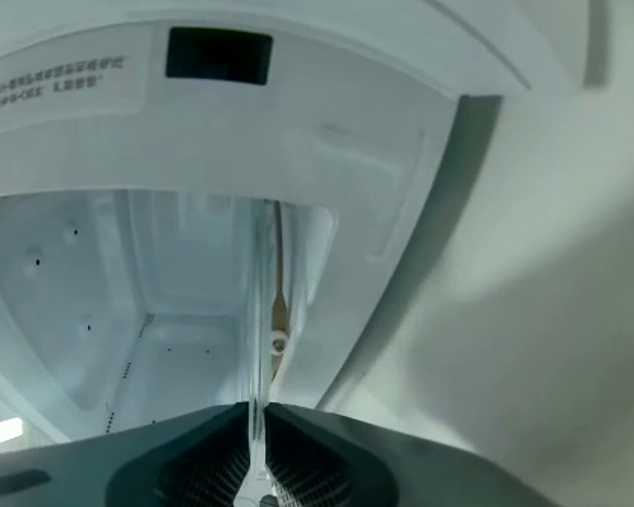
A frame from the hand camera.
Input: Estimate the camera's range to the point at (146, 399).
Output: The point at (146, 399) sits about 197 millimeters away.
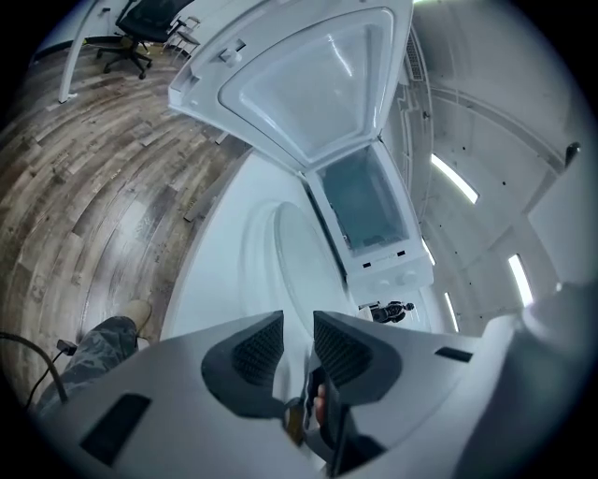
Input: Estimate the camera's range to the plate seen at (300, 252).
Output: The plate seen at (300, 252) sits about 233 millimeters away.
